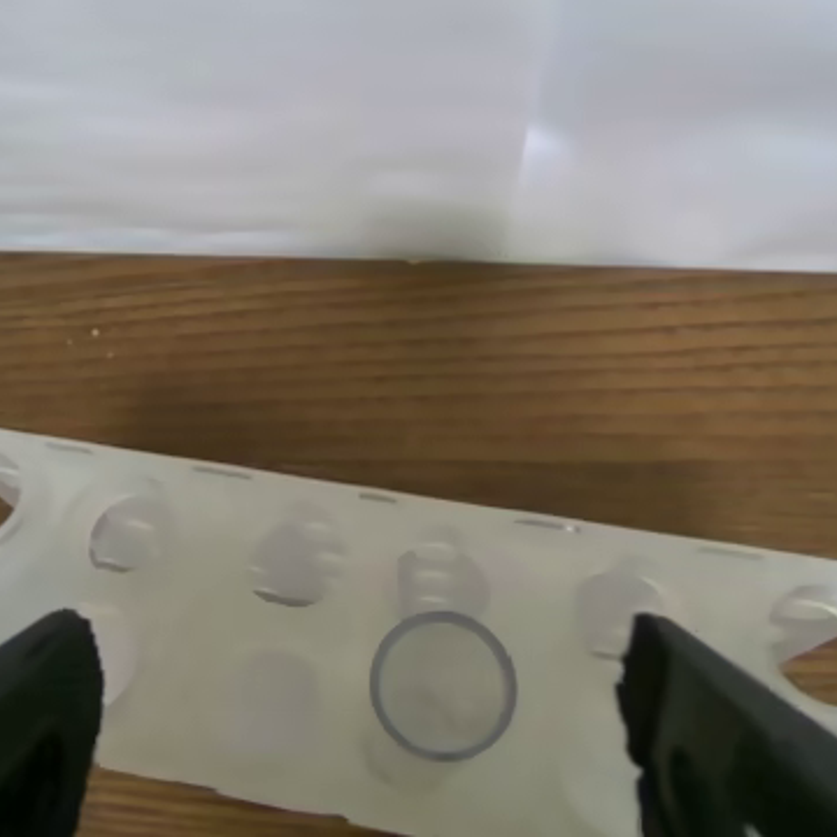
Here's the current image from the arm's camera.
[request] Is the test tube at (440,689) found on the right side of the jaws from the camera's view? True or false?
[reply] True.
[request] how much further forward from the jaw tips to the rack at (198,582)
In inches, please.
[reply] 1.2 inches ahead.
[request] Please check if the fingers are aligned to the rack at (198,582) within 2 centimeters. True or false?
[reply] False.
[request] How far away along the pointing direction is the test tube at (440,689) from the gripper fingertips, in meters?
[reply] Around 0.016 meters to go.
